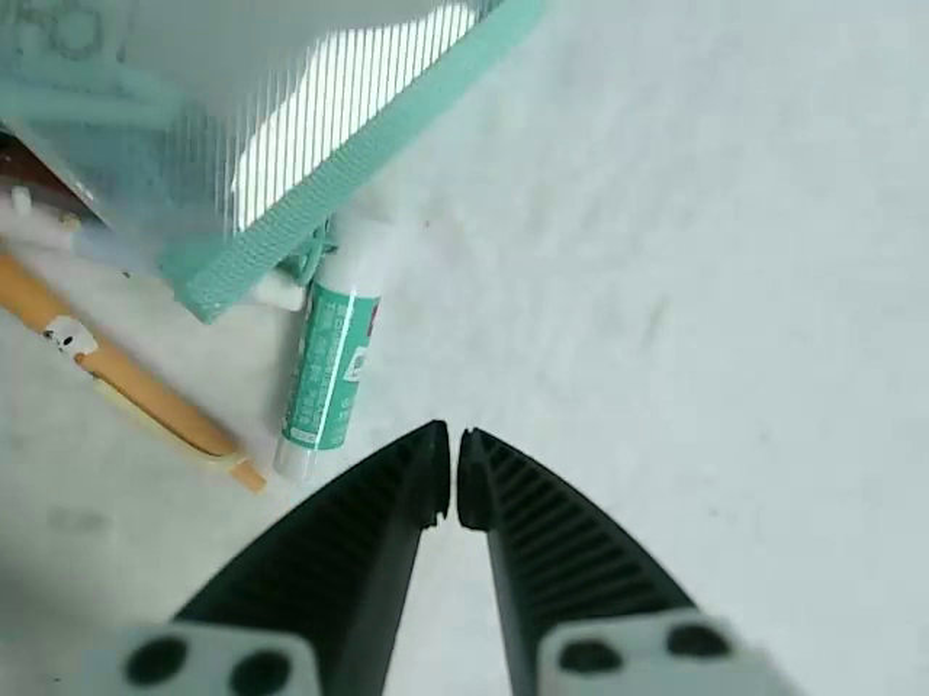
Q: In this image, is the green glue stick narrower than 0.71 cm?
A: No
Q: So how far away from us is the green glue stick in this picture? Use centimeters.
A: 17.4
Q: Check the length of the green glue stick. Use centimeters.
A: 8.1
